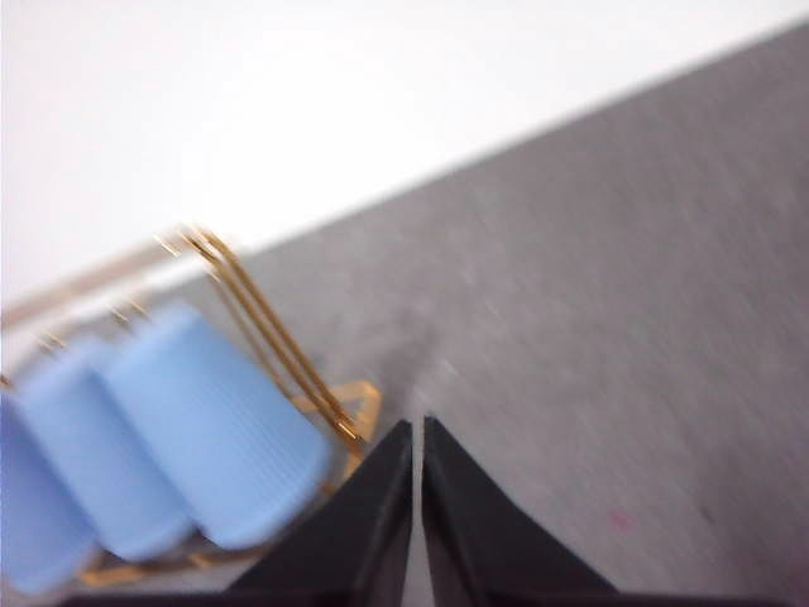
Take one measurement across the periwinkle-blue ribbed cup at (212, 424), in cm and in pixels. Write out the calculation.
Real size ≈ 7.1 cm
Edge pixels: (164, 471), (264, 375)
Size in pixels = √((264 − 164)² + (471 − 375)²) = 139 px
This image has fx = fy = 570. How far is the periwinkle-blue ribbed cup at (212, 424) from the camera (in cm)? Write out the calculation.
Depth = focal length × real size / size in pixels = 570 × 7.1 / 139 = 29.1 cm
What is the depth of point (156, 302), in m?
0.882
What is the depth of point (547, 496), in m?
0.286
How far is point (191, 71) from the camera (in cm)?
70.5
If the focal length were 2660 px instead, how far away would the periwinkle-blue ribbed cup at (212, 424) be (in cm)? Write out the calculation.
Depth = focal length × real size / size in pixels = 2660 × 7.1 / 139 = 135.9 cm
